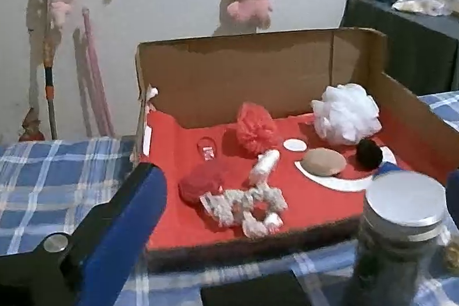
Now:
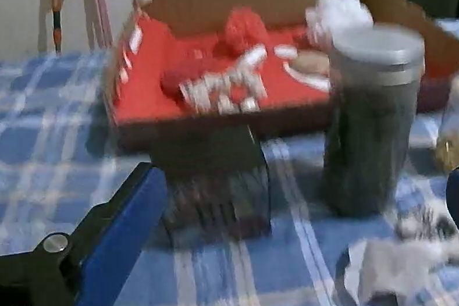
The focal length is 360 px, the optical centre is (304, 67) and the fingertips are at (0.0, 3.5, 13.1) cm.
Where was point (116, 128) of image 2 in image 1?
[146, 252]
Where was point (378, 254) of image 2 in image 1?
out of view
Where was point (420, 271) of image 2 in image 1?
out of view
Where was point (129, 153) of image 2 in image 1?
[160, 271]
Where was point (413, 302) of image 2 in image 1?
out of view
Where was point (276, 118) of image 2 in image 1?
[300, 236]
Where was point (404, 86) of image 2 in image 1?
[428, 240]
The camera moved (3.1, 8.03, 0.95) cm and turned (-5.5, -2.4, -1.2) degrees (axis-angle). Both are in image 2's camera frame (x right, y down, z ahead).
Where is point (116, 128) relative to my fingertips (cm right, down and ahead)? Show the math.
Match in image 1: (146, 252)
Lens distortion: too large to triangulate
Depth by eye ≈ 26.7 cm
Right of the camera ≈ -15.6 cm
Down from the camera ≈ 5.1 cm
From the fingertips = (right, down, depth) - fingertips = (-15.6, 5.1, 26.7) - (0.0, 3.5, 13.1) = (-15.6, 1.6, 13.6) cm
Between the fingers? no
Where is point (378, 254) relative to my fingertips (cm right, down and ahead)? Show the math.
Match in image 1: out of view, so can't triangulate
Depth by eye ≈ 19.5 cm
Right of the camera ≈ 4.5 cm
Down from the camera ≈ 11.4 cm
From the fingertips = (right, down, depth) - fingertips = (4.5, 11.4, 19.5) - (0.0, 3.5, 13.1) = (4.5, 7.9, 6.4) cm
Between the fingers? no
